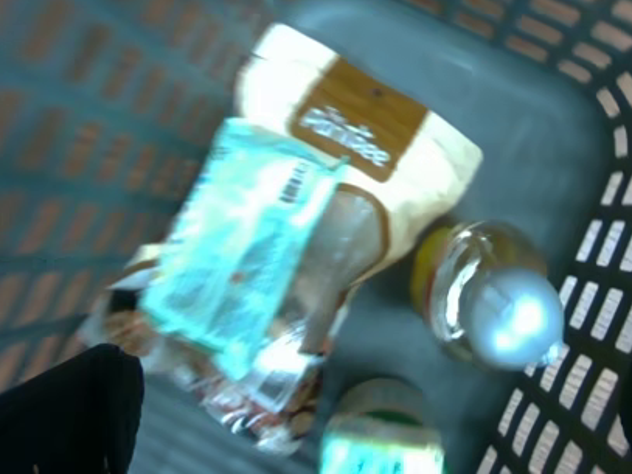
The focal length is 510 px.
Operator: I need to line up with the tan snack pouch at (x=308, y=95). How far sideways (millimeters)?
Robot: Estimate: 40 millimeters left.
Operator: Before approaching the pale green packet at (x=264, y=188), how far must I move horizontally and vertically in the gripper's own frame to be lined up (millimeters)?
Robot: Move 60 millimeters left and 46 millimeters down.
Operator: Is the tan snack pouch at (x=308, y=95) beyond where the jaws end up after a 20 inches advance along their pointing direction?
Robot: nope
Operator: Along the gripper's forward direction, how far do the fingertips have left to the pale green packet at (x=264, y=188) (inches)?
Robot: It's 7.1 inches.
